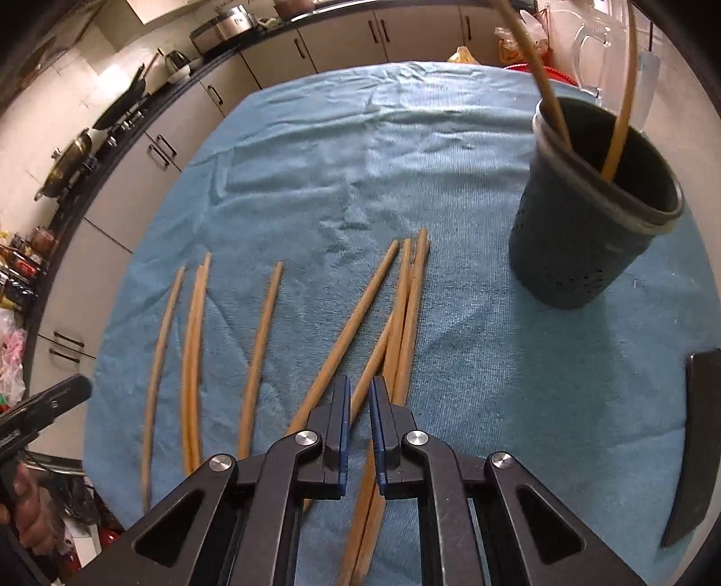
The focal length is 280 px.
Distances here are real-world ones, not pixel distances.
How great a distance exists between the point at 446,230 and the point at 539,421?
0.442 feet

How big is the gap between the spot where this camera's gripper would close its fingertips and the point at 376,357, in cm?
2.6

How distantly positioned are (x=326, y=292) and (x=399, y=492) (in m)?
0.134

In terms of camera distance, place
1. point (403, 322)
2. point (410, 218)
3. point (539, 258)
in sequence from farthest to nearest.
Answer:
point (410, 218) → point (403, 322) → point (539, 258)

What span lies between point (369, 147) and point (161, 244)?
0.846 ft

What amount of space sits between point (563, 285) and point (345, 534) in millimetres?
183

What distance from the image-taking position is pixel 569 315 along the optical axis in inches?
5.24

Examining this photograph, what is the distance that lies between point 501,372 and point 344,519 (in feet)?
0.397

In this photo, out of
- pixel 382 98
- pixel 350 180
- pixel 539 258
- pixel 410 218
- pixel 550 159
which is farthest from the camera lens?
pixel 382 98

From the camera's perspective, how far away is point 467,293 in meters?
0.157

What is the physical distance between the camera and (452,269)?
6.47 inches

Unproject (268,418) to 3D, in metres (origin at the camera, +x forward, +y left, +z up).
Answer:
(0.158, 0.054, -0.067)

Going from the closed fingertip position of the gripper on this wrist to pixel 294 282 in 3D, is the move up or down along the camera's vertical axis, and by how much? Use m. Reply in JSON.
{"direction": "up", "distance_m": 0.056}

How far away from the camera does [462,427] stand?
130 millimetres

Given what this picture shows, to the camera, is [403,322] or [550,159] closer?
[550,159]

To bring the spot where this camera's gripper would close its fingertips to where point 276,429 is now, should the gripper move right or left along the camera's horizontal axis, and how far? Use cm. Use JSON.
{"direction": "left", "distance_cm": 4.9}

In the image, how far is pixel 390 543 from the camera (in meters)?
0.112

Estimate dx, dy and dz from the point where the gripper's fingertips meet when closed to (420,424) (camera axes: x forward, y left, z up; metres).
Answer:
(0.008, -0.034, -0.024)

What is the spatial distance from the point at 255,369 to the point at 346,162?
0.626 feet

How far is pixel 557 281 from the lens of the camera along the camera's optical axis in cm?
11.9

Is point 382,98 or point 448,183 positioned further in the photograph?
point 382,98

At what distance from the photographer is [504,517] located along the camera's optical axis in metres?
0.045

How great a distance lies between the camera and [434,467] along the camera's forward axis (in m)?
0.066

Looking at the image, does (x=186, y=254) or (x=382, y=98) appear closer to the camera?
(x=186, y=254)

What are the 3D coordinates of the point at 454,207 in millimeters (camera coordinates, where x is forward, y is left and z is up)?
(181, -71, 75)

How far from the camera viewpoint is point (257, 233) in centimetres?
21.8

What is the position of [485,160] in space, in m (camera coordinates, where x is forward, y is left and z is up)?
(0.189, -0.110, 0.127)
